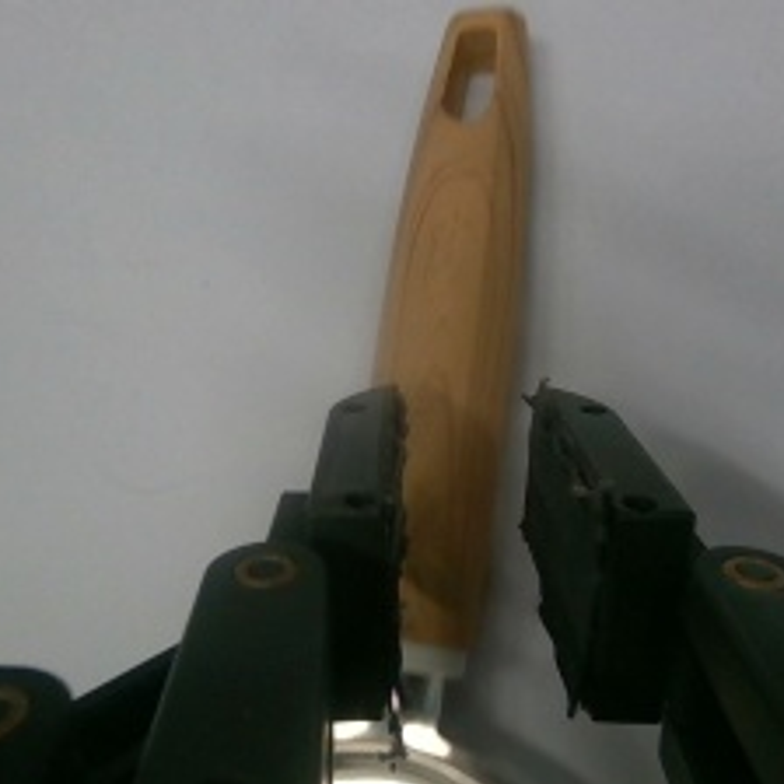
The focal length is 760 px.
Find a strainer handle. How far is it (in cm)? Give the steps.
Pixel: (456, 264)
Opposite edges: (381, 332), (521, 342)
Apparent span = sqrt((521 - 381)^2 + (342 - 332)^2) = 140 px
Real span: about 2.6 cm
Distance = focal length * real span / apparent span = 760 * 2.6 / 140 = 14.1 cm
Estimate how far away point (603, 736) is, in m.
0.123
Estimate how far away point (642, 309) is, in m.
0.136
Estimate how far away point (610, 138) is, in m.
0.145
